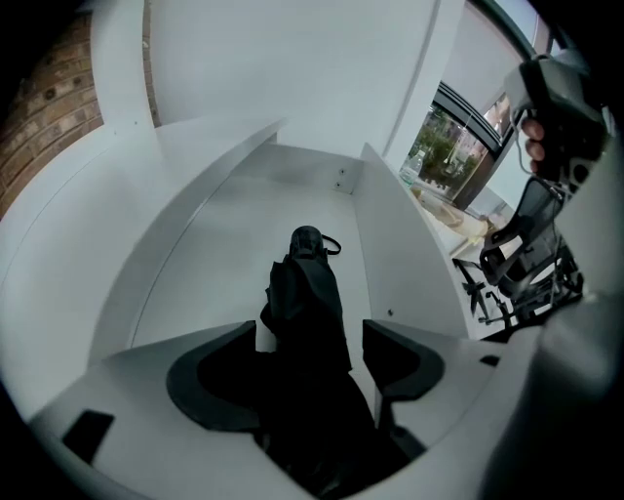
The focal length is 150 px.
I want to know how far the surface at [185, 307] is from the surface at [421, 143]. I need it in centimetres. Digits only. 189.5
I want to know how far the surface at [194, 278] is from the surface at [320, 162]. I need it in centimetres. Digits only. 29.0
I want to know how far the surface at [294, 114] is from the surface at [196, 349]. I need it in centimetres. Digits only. 67.9
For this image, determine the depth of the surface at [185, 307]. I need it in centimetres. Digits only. 13.3
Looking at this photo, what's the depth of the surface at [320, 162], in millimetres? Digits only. 267
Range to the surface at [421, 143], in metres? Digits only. 1.045
